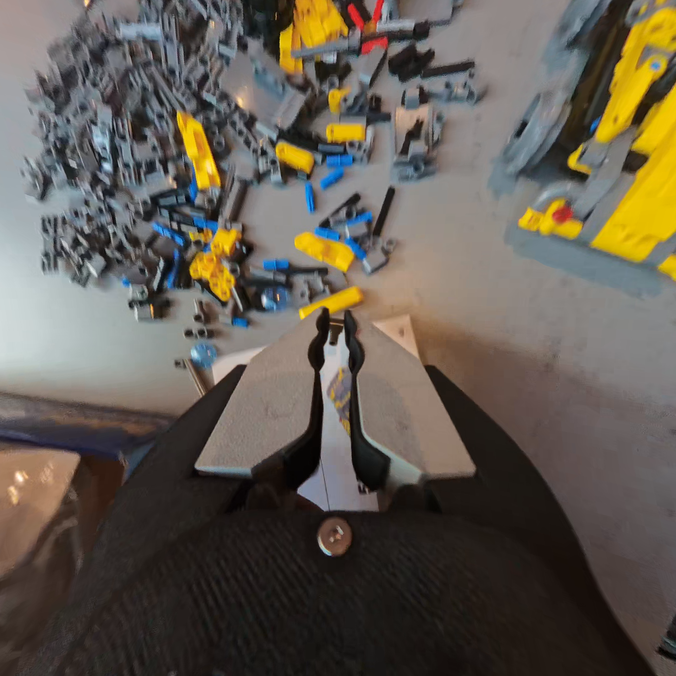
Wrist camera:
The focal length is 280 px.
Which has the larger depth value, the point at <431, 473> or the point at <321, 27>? the point at <321, 27>
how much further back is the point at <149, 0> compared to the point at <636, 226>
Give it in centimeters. 5.3 cm
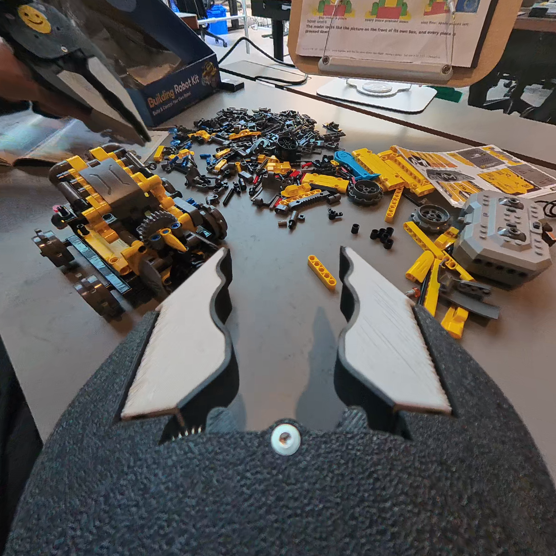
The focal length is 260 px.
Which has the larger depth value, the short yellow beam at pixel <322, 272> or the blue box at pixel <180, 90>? the blue box
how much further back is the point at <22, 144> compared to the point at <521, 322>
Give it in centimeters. 19.7 cm
